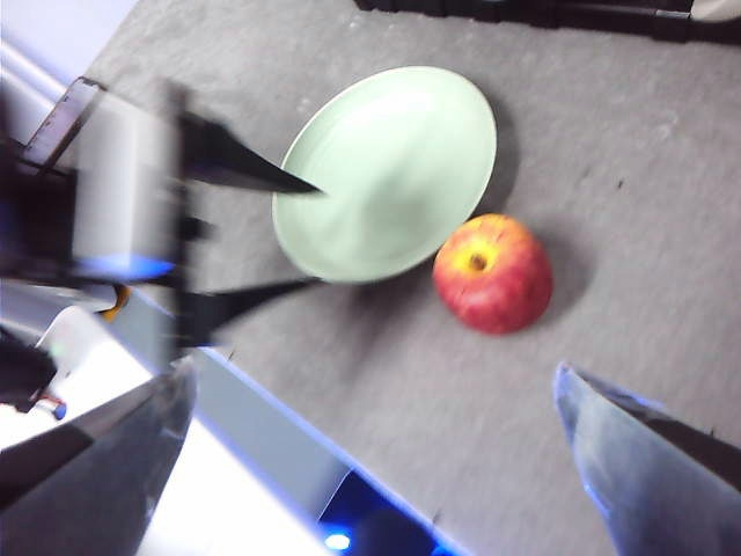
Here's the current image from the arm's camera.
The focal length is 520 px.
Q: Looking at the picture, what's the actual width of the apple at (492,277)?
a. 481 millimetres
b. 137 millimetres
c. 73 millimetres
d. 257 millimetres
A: c
